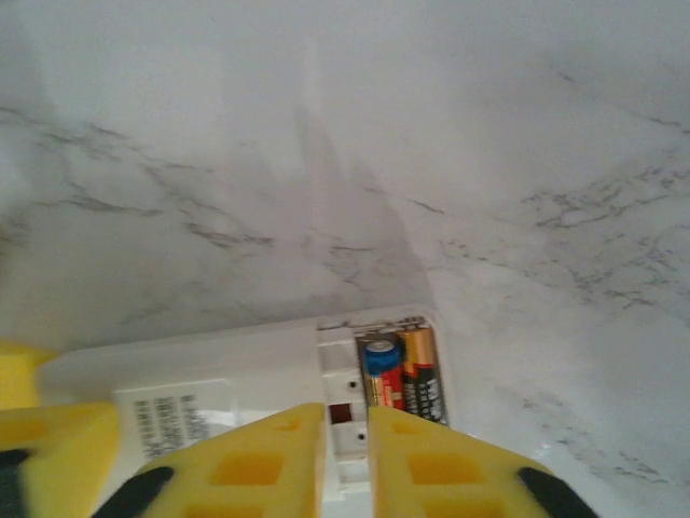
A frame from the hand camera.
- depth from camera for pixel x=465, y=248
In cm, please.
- The depth is 12.9 centimetres.
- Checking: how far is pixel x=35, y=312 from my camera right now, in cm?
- The depth is 14.8 centimetres.
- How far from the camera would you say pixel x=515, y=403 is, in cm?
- Its depth is about 13.0 centimetres.
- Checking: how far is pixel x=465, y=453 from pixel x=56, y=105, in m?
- I'd say 0.162 metres.
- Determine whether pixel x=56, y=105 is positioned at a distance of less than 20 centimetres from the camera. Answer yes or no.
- Yes.
